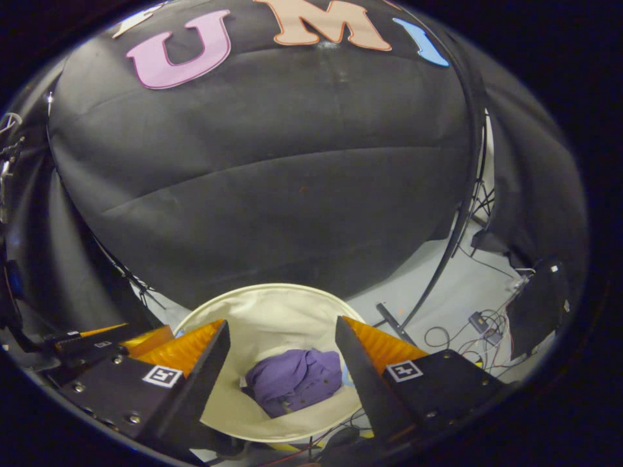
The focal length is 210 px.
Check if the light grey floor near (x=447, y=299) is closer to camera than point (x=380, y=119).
No.
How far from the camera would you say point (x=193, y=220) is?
Point (x=193, y=220) lies at roughly 46.6 cm from the camera.
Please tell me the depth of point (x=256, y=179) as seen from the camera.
From where the picture was taken, point (x=256, y=179) is about 45.7 cm away.
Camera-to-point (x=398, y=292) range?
The camera depth at point (x=398, y=292) is 105.6 cm.
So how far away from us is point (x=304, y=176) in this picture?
The camera is separated from point (x=304, y=176) by 47.9 cm.
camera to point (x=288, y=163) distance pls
The estimated depth of point (x=288, y=163) from the camera is 45.2 cm.
